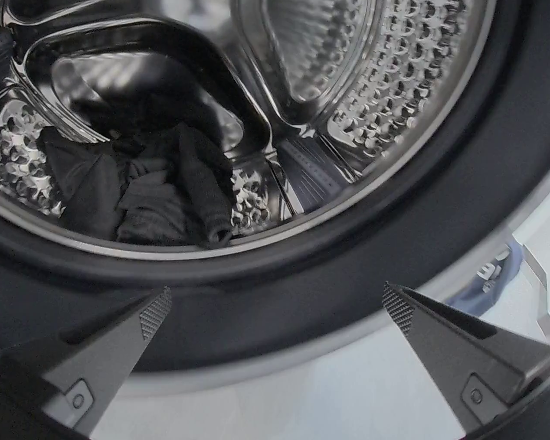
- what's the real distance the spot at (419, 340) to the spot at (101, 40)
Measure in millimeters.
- 366 mm
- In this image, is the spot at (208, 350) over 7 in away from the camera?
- no
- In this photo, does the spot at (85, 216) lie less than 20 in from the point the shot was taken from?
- yes
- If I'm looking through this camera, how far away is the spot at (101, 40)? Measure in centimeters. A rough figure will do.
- 16 cm
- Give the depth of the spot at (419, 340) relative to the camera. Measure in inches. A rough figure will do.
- 3 in
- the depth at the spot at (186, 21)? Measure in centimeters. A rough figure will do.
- 18 cm
